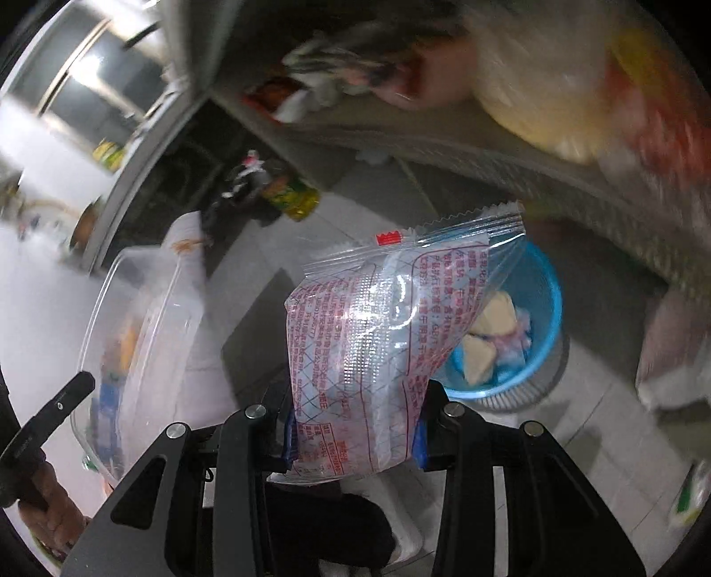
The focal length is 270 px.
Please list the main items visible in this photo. The photo shows a clear bag with red printing, a black gripper, a blue basin, a clear plastic container, a shelf holding bagged items, and part of a person's hand.
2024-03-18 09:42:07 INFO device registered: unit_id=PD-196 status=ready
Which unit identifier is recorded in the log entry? PD-196
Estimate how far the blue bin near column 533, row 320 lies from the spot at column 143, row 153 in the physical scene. 1369 millimeters.
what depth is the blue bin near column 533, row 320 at 375 millimeters.
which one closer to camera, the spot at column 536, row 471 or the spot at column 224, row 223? The spot at column 536, row 471.
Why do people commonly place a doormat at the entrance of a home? A doormat allows people to wipe dirt and moisture from their shoes before they enter.
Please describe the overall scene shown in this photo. A black gripper holds up a clear plastic bag with red printing in a cluttered indoor space with a tiled floor. Bagged goods rest on a shelf at the upper right, and a blue basin with pale items inside sits on the floor below. A clear plastic container and part of a person's hand appear on the left.
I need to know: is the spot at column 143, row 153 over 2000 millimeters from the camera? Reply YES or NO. NO.
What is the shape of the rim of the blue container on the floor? Round
